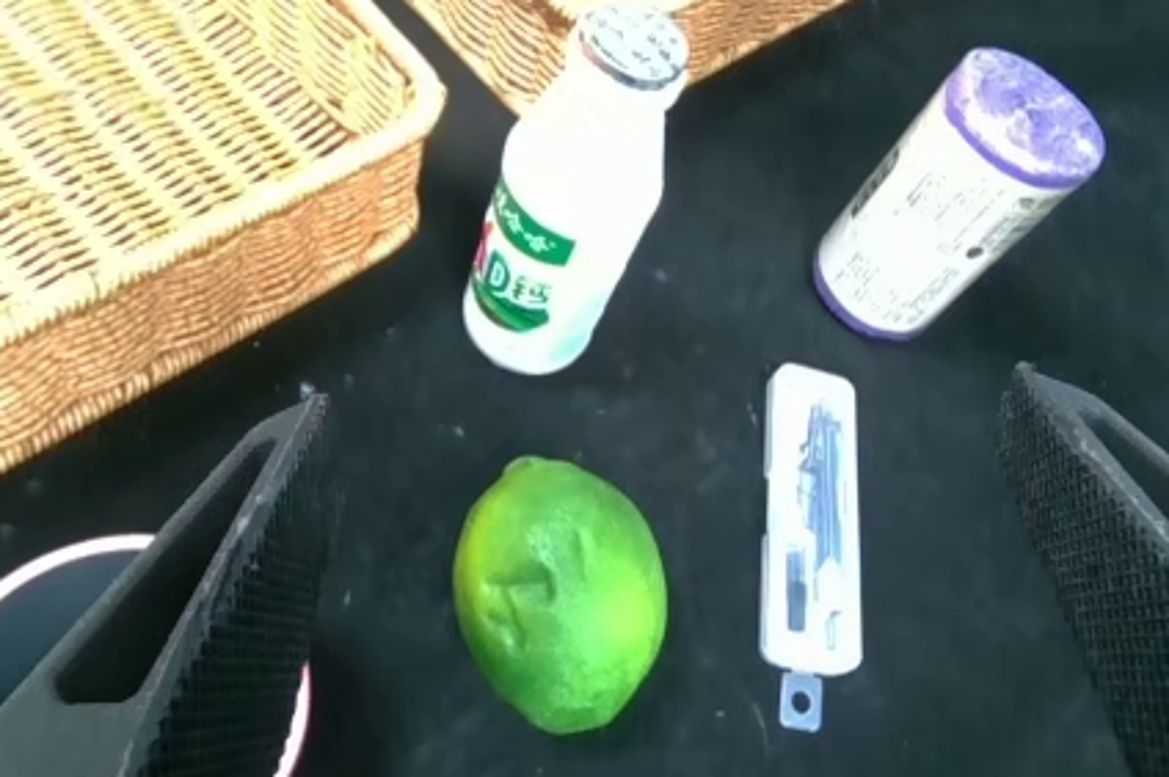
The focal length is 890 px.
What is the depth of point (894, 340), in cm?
41.6
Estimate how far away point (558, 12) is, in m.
0.35
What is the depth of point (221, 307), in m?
0.30
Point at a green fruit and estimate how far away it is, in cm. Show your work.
Location: (558, 593)
Edge pixels: (467, 515), (649, 671)
Size in pixels = √((649 - 467)² + (671 - 515)²) = 240 px
Actual size ≈ 7.2 cm
Distance from the camera = focal length · actual size / size in pixels = 890 · 7.2 / 240 = 26.7 cm
